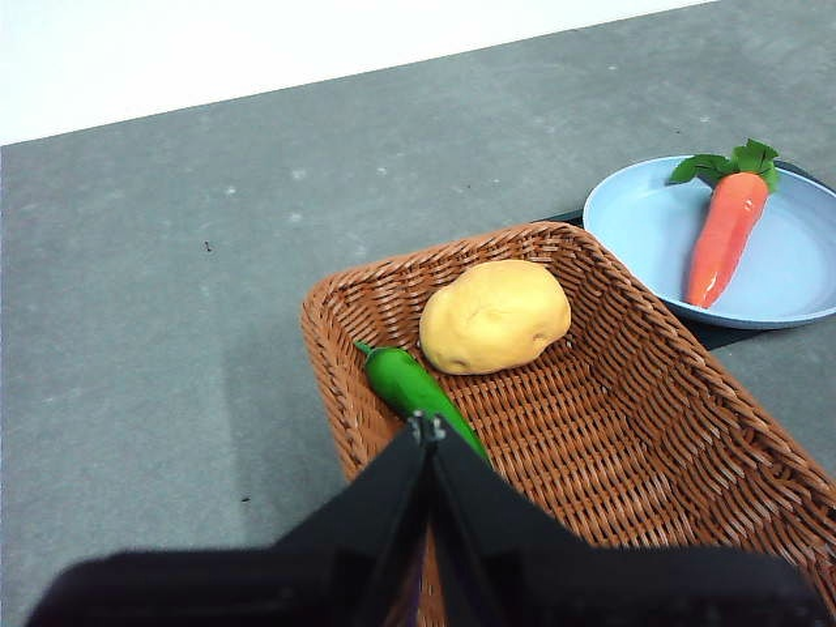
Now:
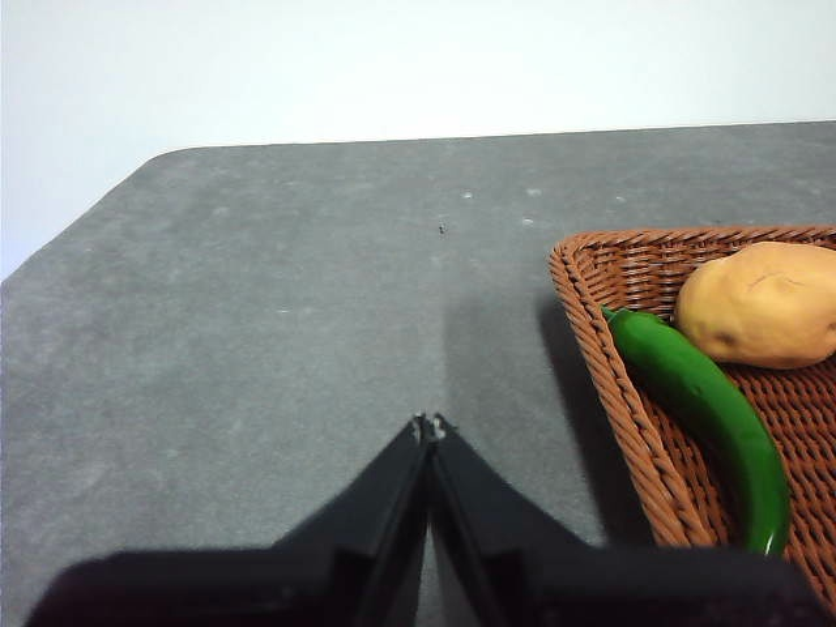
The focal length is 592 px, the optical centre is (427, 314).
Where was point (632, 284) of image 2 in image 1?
[385, 310]
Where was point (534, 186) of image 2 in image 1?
[299, 165]
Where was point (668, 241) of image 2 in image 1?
[407, 267]
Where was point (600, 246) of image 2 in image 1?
[348, 286]
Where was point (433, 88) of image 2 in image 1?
[167, 55]
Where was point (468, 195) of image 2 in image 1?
[231, 190]
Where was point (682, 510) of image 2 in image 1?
hidden
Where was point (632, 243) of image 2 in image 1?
[377, 276]
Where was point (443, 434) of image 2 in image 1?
on the gripper
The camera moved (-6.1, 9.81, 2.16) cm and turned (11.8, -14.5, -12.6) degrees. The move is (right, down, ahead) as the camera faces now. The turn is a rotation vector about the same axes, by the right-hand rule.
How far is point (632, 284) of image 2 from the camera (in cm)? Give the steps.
Match in image 1: (385, 310)
Lens distortion: small
Corrected for the turn = (385, 310) rotated by (-11.8, 14.5, 12.6) degrees = (524, 441)
Parallax in y = 441 − 284 = 157 px
Pixels from centre = 441 − 314 = 127 px
Depth = (focal length × move down − pixels from centre × move ahead) / parallax = (592 × 9.81 − 127 × 2.16) / 157 = (5807.52 − 274.32) / 157 = 5533.2 / 157 = 35.2 cm
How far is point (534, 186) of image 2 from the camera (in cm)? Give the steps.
Match in image 1: (299, 165)
Lens distortion: small
Corrected for the turn = (299, 165) rotated by (-11.8, 14.5, 12.6) degrees = (472, 284)
Parallax in y = 284 − 186 = 98 px
Pixels from centre = 284 − 314 = -30 px
Depth = (focal length × move down − pixels from centre × move ahead) / parallax = (592 × 9.81 − (-30) × 2.16) / 98 = (5807.52 − (-64.8)) / 98 = 5872.32 / 98 = 59.9 cm
